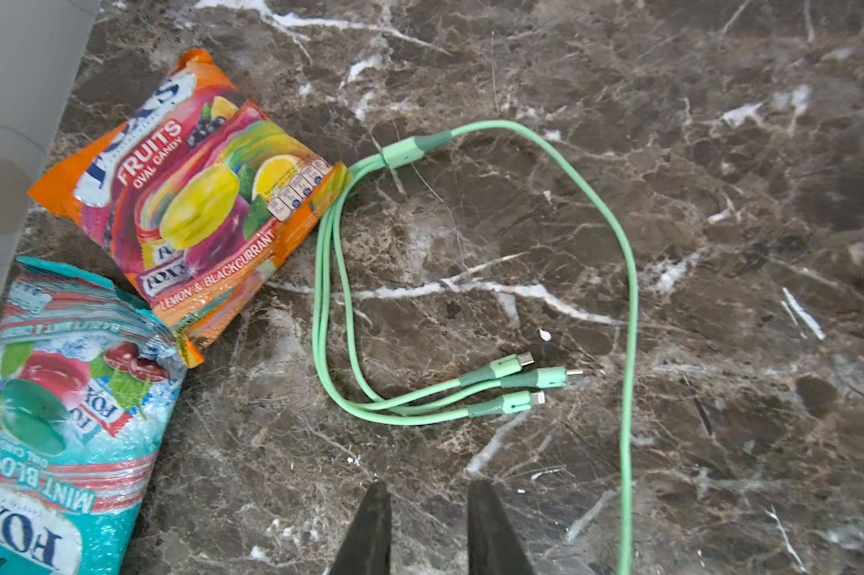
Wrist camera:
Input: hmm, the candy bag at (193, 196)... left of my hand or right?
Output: left
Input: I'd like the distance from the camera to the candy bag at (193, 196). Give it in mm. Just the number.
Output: 202
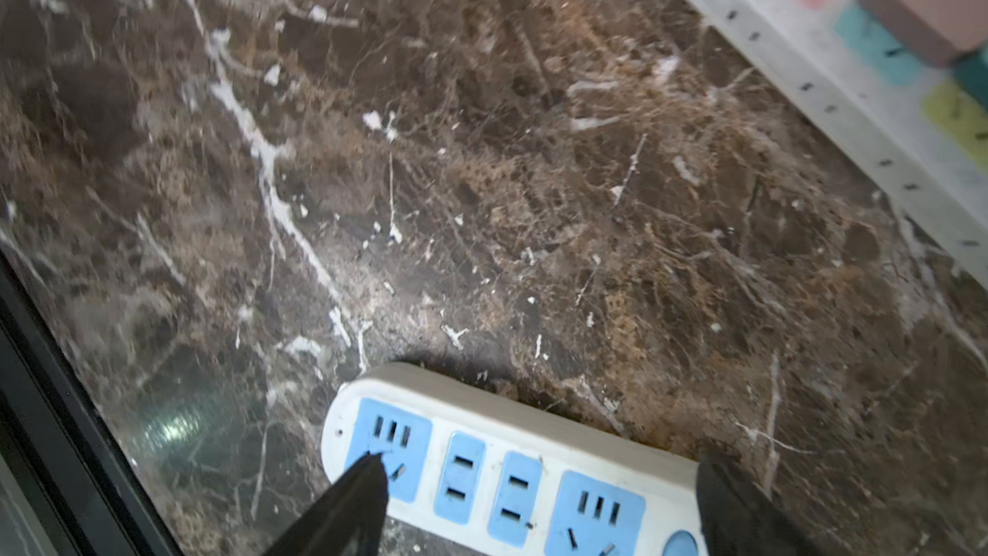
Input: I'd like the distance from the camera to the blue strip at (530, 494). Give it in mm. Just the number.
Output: 160
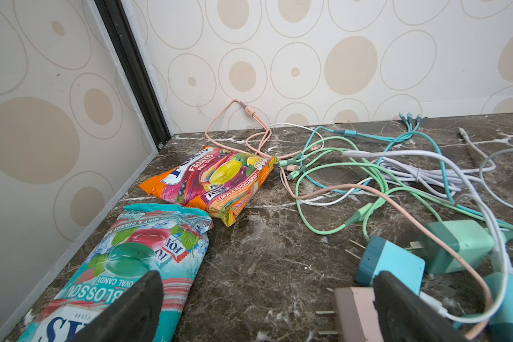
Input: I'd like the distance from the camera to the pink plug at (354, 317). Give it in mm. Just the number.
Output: 152
